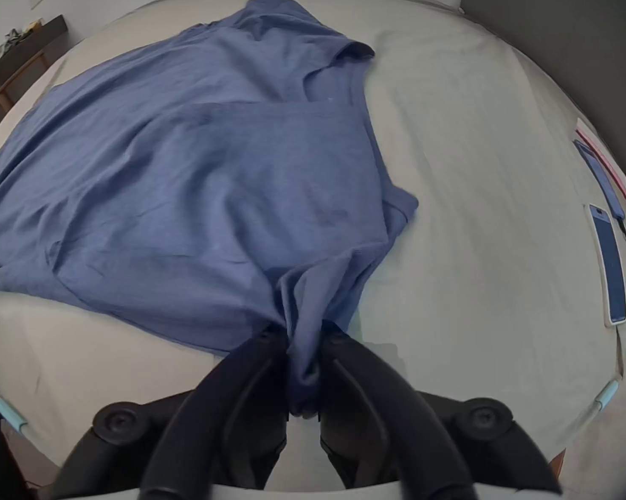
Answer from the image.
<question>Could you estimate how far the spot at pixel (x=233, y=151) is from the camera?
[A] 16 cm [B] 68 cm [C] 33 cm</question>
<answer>A</answer>
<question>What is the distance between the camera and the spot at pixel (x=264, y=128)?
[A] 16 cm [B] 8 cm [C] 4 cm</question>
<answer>A</answer>
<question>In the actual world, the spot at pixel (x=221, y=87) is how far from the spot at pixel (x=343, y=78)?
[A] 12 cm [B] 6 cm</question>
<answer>A</answer>
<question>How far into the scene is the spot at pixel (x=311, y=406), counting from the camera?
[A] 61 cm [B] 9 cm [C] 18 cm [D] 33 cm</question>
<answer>B</answer>
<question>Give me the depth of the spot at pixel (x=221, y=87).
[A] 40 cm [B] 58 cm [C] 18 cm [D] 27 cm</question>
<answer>C</answer>
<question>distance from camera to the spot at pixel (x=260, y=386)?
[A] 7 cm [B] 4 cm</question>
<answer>A</answer>
